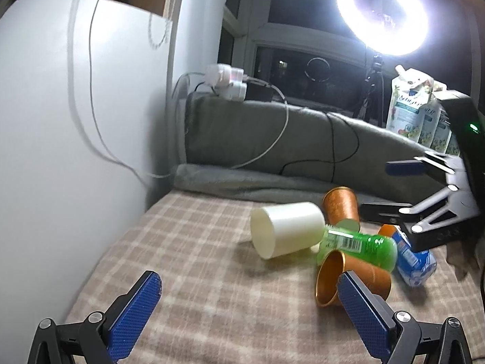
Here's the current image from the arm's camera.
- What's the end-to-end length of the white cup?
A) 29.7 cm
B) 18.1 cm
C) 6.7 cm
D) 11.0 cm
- D
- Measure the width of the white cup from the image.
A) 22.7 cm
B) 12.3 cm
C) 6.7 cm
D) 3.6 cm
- C
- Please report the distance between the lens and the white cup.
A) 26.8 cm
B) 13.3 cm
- A
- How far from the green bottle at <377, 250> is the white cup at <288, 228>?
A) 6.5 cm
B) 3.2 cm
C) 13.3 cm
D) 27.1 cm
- C
